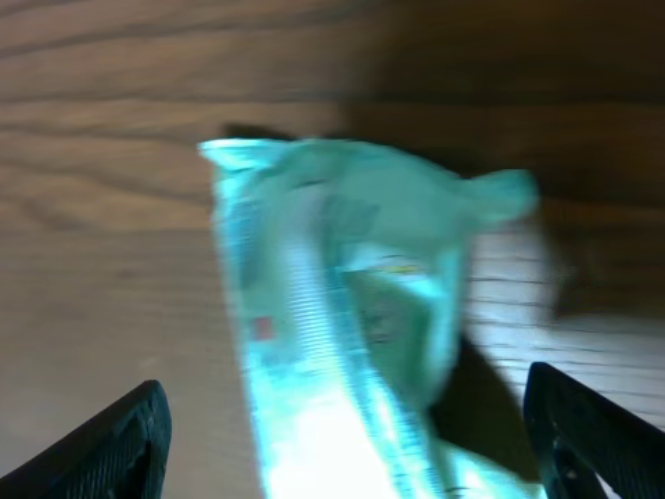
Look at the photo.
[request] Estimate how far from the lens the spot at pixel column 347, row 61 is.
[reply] Approximately 108mm.
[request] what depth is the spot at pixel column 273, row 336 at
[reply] Approximately 97mm.
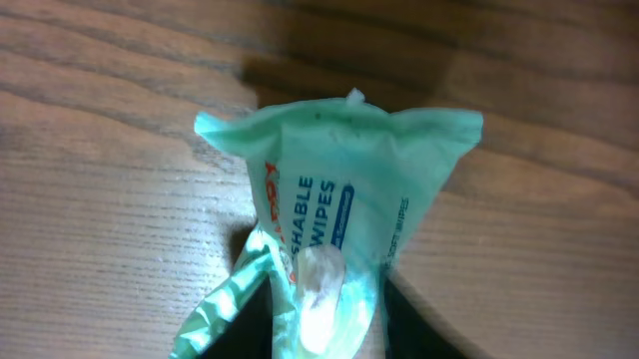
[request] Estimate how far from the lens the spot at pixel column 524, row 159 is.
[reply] Approximately 127mm.
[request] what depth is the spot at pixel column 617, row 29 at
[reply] Approximately 113mm.
